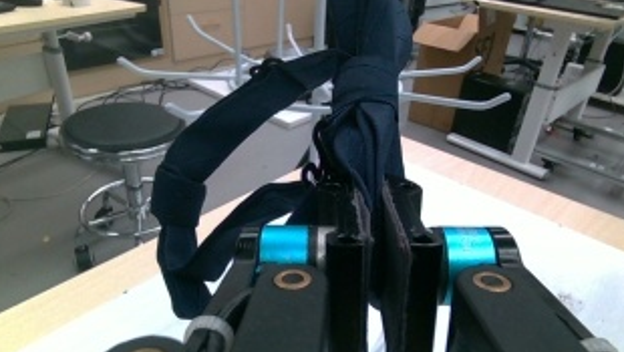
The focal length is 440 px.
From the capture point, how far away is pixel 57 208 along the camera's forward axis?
5.097 feet

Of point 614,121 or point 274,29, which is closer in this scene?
point 614,121

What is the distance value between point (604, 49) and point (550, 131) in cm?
54.7

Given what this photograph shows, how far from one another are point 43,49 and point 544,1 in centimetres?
199.0

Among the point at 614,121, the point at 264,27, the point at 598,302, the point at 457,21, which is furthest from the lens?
the point at 264,27

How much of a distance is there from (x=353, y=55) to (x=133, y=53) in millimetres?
2776

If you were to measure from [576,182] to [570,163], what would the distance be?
8.7 centimetres

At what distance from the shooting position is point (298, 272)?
0.07m

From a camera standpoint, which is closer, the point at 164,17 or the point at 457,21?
the point at 457,21

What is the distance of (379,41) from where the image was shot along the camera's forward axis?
0.13m

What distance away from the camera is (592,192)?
1890 mm

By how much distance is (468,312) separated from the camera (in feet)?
0.21

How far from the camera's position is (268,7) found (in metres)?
3.16

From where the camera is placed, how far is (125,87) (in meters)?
2.56

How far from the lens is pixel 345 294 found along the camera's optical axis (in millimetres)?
82

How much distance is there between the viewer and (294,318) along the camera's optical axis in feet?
0.20

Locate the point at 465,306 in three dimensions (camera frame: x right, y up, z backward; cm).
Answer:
(2.4, -2.0, -6.6)

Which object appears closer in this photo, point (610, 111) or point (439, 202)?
point (439, 202)

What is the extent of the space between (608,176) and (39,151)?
8.104ft

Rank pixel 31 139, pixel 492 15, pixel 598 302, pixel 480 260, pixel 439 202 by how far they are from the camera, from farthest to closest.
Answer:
pixel 492 15, pixel 31 139, pixel 439 202, pixel 598 302, pixel 480 260

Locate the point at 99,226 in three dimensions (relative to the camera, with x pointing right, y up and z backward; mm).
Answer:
(-687, -164, -1426)

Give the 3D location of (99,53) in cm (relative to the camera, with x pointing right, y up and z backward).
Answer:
(-115.3, 66.6, -242.5)
